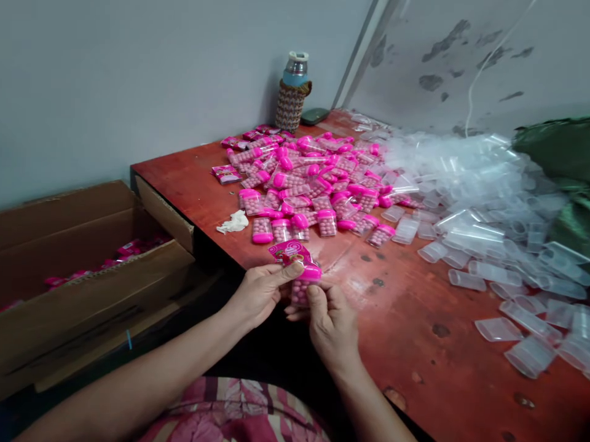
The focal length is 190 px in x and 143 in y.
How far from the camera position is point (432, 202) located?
482 mm

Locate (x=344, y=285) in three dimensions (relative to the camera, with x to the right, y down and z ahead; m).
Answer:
(0.084, 0.149, 0.342)

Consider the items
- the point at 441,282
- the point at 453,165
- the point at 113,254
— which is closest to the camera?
the point at 441,282

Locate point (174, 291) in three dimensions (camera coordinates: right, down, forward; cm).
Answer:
(-35.9, 27.8, 54.2)

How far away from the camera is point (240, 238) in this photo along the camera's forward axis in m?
0.364

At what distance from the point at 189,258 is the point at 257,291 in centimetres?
25.5

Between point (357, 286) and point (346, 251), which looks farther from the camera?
point (346, 251)

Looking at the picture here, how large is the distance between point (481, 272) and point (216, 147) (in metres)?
0.721

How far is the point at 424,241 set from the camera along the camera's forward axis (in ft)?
1.443

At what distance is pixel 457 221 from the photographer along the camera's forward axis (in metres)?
0.468

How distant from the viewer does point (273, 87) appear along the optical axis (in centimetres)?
55.0

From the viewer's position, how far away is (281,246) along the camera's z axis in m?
0.279

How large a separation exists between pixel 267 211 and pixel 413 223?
0.332m

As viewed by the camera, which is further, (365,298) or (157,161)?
(157,161)

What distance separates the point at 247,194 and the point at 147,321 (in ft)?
2.074

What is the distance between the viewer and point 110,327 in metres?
0.432

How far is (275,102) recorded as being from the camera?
58.3 cm

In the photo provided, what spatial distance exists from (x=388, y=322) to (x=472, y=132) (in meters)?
0.834

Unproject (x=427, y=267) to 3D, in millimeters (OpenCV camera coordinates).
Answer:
(260, 122, 403)

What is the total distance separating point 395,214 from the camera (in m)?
0.474

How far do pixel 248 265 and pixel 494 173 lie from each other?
0.576 m

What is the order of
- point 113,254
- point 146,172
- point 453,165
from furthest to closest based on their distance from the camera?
point 113,254 → point 453,165 → point 146,172

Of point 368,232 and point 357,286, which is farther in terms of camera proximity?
point 368,232
